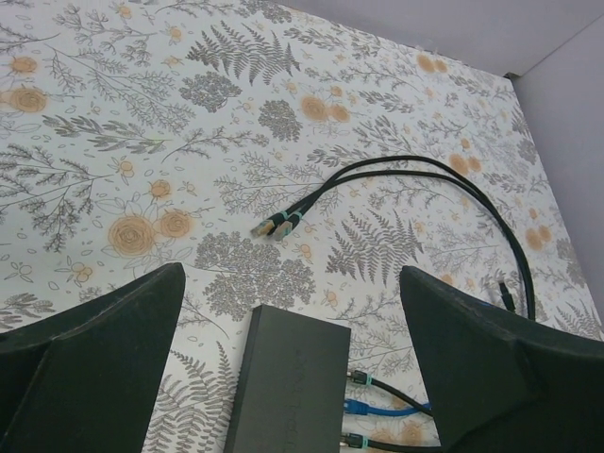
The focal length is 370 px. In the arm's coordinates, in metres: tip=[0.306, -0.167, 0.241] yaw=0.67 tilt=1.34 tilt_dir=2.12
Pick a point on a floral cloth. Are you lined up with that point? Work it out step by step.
Floral cloth: at (166, 125)
Where the gripper would land if lowered vertically: (181, 343)
Gap right in the picture ≈ -0.046 m
Gap up in the picture ≈ 0.220 m
Picture right, in the arm's axes = (cos(yaw), sin(yaw)) = (cos(0.67), sin(0.67)) = (0.784, 0.621)
Picture up, in the arm's axes = (-sin(yaw), cos(yaw)) = (-0.621, 0.784)
Move = gap right × picture right + gap up × picture up = -0.046 × (0.784, 0.621) + 0.220 × (-0.621, 0.784) = (-0.173, 0.144) m
Target = tip + move = (0.306, -0.167) + (-0.173, 0.144) = (0.133, -0.023) m
Length of the move = √((-0.173)² + 0.144²) = 0.225 m
Lined up (within 0.02 m)? 0.225 ≥ 0.02, so no
